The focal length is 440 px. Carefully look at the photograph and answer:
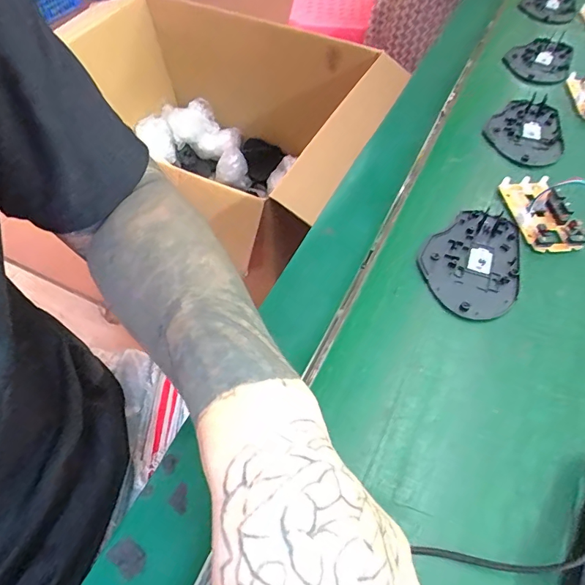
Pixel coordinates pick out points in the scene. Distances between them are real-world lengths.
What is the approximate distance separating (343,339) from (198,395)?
14.1 centimetres

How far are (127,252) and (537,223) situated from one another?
32.1cm

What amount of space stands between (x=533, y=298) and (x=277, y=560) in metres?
0.271

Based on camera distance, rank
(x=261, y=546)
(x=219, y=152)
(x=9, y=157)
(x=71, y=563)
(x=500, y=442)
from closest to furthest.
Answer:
(x=261, y=546), (x=9, y=157), (x=500, y=442), (x=71, y=563), (x=219, y=152)

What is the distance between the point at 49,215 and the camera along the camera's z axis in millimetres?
261

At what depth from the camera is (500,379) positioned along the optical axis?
28.5 centimetres

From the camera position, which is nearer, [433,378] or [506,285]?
[433,378]

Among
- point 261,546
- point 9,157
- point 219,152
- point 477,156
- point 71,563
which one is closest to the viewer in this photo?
point 261,546

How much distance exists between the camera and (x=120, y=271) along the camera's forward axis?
0.252m

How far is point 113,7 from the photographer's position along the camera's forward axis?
3.064ft

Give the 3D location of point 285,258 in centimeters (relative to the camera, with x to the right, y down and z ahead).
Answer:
(-0.9, -4.4, 55.6)

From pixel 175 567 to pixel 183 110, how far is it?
96.8 centimetres

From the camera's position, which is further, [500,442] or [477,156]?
[477,156]

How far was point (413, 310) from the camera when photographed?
318 millimetres

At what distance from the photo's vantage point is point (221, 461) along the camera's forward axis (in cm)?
16.6

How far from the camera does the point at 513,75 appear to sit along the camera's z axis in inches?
21.11

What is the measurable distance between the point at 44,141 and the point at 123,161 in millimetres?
54

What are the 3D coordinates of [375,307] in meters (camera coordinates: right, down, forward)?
(0.061, 0.011, 0.321)

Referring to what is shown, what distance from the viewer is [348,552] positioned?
153 mm

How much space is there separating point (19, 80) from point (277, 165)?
2.437 feet

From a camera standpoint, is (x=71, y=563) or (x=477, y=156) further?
(x=477, y=156)

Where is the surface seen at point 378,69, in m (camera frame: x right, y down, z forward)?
(0.144, -0.372, 0.732)

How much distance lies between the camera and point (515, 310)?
320 mm
